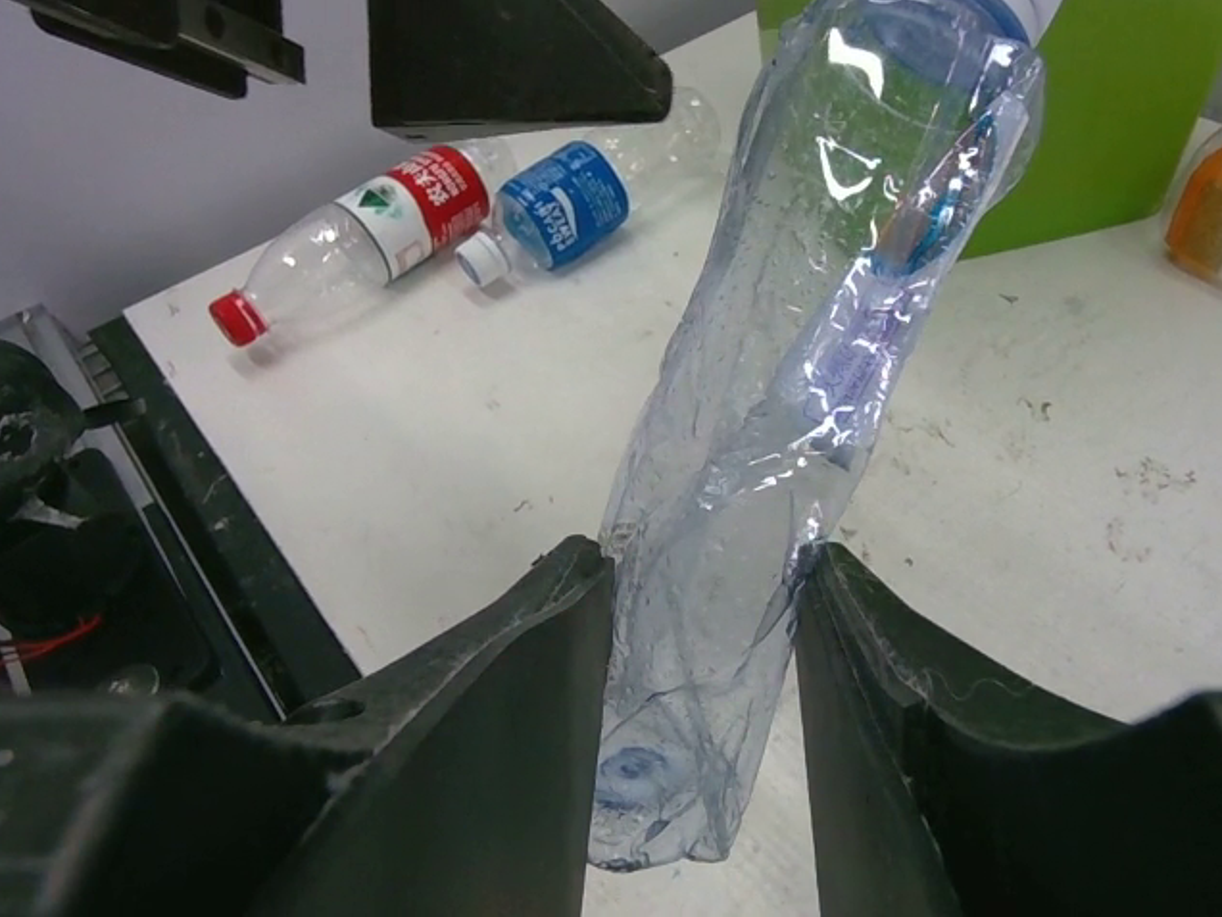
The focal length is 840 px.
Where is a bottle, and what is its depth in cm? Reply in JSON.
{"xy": [415, 210], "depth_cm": 55.5}
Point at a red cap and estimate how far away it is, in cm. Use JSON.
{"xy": [241, 322], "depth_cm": 51.2}
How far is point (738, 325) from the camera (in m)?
0.13
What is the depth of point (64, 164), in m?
0.56
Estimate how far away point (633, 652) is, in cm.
13.2
